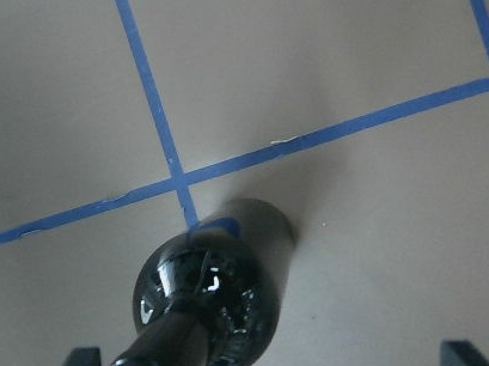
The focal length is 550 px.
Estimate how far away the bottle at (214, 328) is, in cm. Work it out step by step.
Physical size ≈ 6.8 cm
Endpoints: (132, 300), (265, 346)
Size in pixels = √((265 - 132)² + (346 - 300)²) = 141 px
Depth = focal length · physical size / size in pixels = 550 · 6.8 / 141 = 26.5 cm
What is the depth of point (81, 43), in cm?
43.3
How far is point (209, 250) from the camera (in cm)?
26.7
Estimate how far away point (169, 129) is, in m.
0.423
